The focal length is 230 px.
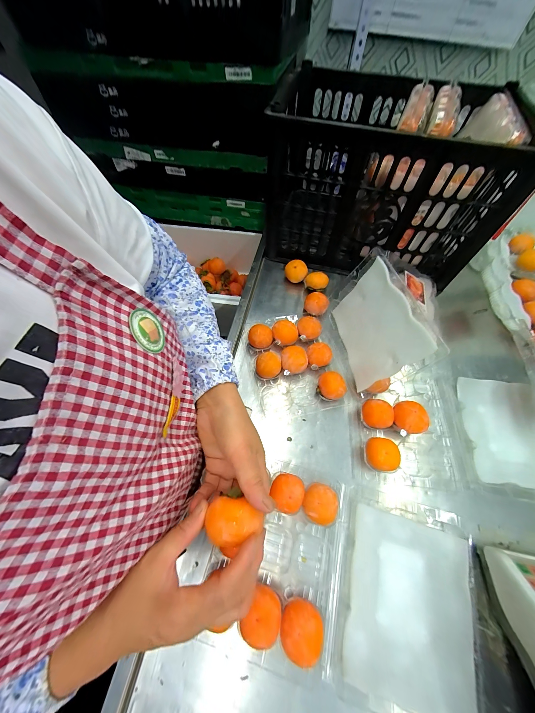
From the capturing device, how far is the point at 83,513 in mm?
147

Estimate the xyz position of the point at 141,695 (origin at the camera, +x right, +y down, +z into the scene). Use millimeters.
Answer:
(-154, 414, 284)

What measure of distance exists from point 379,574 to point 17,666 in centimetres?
38.5

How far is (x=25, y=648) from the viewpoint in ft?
0.463

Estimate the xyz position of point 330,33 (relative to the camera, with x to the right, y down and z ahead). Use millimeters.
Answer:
(185, -949, 684)

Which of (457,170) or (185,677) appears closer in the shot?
(185,677)

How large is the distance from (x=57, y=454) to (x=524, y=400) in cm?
68.4

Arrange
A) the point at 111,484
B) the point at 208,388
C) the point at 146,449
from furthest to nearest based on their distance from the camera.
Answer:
the point at 208,388 → the point at 146,449 → the point at 111,484

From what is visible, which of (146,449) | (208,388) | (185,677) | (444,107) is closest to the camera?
(146,449)

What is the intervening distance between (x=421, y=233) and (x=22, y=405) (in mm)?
662

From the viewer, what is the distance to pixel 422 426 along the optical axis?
15.39 inches

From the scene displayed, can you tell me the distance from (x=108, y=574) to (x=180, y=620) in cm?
6.6

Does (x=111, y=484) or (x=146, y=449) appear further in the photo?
(x=146, y=449)

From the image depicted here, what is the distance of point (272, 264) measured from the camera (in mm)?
653

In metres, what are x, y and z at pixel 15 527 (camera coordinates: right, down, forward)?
(-0.129, 0.088, 0.119)

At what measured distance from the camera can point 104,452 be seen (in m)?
0.151

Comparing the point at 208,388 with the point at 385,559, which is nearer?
the point at 208,388

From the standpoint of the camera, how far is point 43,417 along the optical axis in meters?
0.125

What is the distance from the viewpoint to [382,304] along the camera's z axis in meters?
0.412

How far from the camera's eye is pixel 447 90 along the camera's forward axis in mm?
487

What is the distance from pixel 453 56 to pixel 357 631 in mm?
1351

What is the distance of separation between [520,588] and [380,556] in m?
0.155

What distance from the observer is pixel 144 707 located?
279 mm
